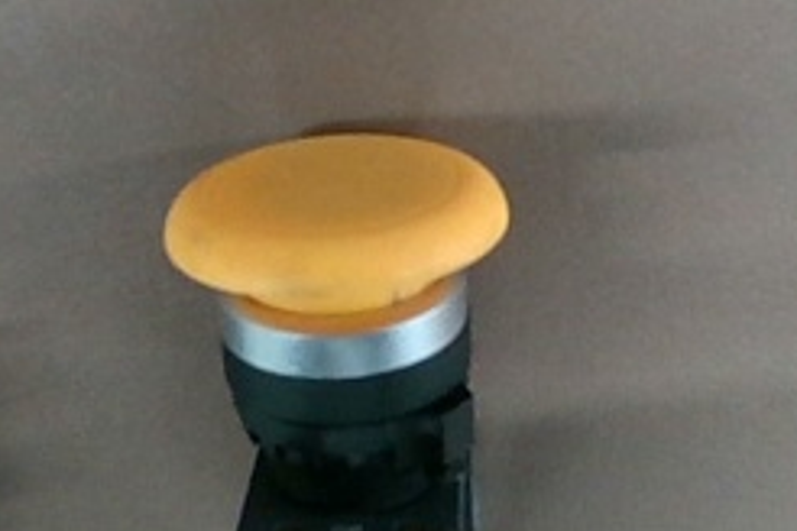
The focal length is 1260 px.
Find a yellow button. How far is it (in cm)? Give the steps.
Position in the image: (319, 225)
Opposite edges: (166, 223), (507, 223)
Apparent size = 507 − 166 = 341 px
True size ≈ 4.0 cm
Depth = focal length × true size ÷ apparent size = 1260 × 4.0 ÷ 341 = 14.8 cm
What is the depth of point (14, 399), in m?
0.180
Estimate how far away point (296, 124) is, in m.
0.165
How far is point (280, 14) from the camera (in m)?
0.160
